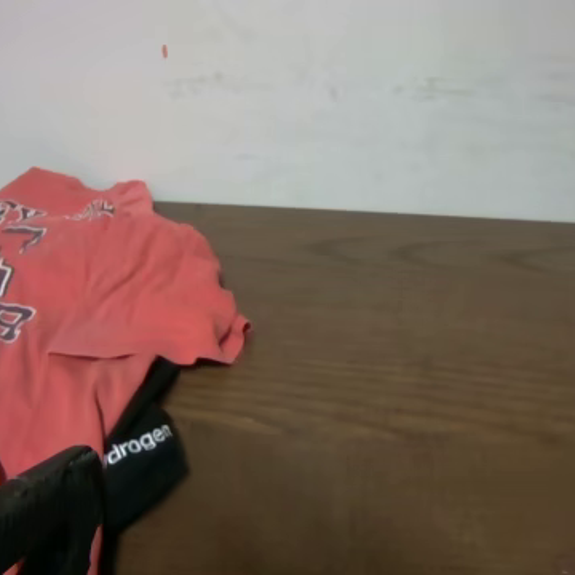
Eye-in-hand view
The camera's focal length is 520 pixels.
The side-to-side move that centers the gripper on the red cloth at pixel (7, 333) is 8.9 in left.
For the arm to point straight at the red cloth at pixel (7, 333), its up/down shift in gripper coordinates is 4.0 in down.
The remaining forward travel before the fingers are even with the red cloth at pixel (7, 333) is 8.6 in.
